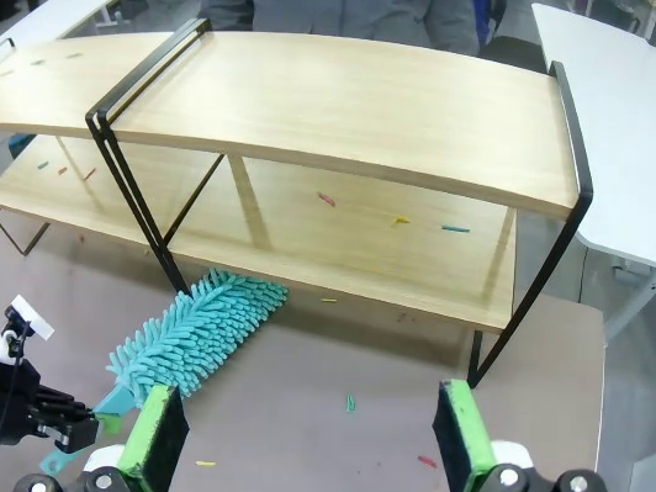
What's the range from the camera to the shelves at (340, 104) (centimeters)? 36.3 centimeters
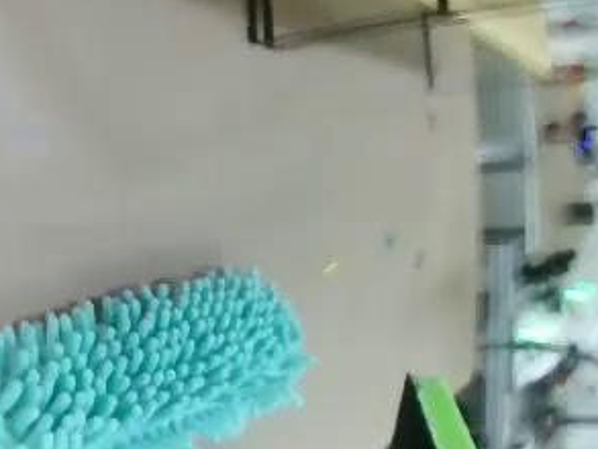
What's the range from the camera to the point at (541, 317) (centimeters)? 218.7 centimeters
